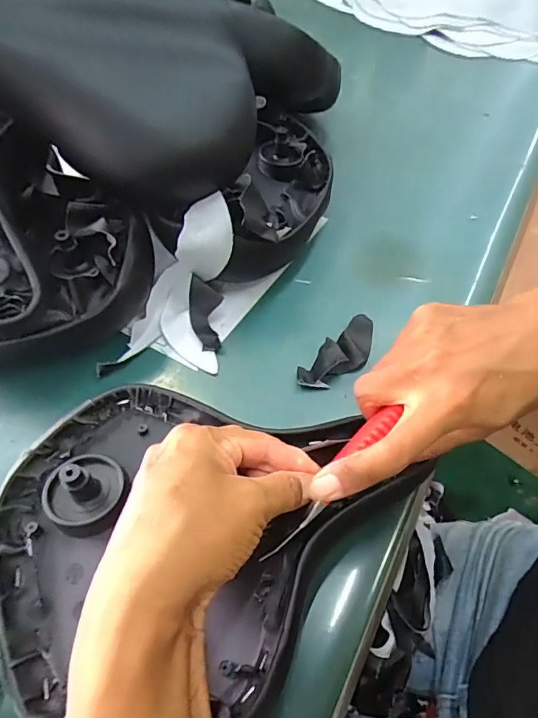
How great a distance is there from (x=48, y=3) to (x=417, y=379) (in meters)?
0.324

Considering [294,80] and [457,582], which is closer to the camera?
[457,582]

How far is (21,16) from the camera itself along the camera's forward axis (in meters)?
0.327

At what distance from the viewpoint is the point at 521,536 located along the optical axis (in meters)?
0.378

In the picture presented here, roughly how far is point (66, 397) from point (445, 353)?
27.3 cm

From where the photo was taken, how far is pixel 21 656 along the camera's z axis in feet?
0.743

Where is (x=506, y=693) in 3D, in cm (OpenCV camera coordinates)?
(16.5, 23.4, 28.9)

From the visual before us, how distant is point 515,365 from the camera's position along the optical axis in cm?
21.5

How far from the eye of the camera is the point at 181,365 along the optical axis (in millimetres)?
373

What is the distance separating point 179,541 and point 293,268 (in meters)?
0.291

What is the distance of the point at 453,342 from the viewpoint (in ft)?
0.735

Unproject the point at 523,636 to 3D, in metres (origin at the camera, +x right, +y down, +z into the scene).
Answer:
(0.182, 0.200, 0.299)

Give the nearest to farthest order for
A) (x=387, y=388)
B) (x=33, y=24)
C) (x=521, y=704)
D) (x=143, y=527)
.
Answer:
(x=143, y=527) < (x=387, y=388) < (x=521, y=704) < (x=33, y=24)

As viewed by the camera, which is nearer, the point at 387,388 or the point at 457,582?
the point at 387,388

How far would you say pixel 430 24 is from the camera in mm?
706

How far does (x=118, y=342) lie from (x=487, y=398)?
0.280m

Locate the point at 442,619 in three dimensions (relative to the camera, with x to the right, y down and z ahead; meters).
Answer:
(0.155, 0.234, 0.383)

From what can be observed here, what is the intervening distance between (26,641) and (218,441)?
0.437 ft

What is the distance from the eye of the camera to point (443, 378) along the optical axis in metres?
0.216

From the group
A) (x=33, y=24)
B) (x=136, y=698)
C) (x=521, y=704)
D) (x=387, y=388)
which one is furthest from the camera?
(x=33, y=24)

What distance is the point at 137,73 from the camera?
0.339 meters

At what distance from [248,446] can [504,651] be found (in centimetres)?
25.4

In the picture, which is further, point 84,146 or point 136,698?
point 84,146
